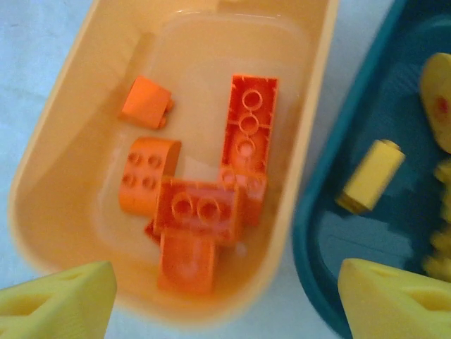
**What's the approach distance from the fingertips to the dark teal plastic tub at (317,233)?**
7.4 cm from the fingertips.

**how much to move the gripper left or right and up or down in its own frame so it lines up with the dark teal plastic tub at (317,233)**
Move the gripper 6.0 cm right and 4.2 cm down.

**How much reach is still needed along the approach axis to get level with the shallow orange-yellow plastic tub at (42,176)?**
About 9.1 cm, forward only.

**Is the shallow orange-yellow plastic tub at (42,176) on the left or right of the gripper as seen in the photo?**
My answer: left.

